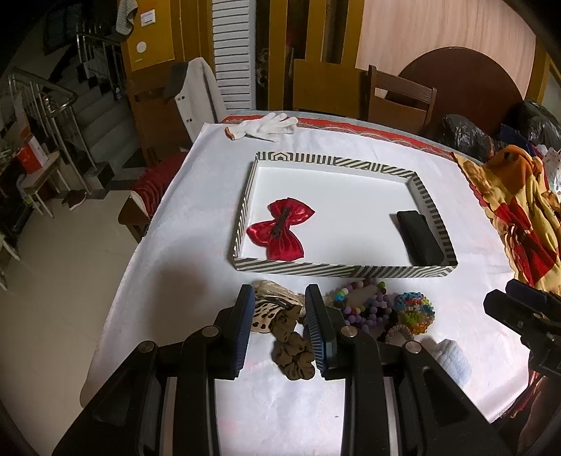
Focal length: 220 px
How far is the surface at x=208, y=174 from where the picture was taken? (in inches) 15.5 in.
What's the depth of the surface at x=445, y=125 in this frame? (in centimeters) Roughly 67.3 cm from the viewpoint.
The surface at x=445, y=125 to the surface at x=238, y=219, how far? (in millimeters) approx 1007 mm
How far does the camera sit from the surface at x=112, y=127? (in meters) Its depth is about 1.648 m.
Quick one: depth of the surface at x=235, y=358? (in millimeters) Depth: 68 mm.
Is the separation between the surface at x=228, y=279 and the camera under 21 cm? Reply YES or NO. NO
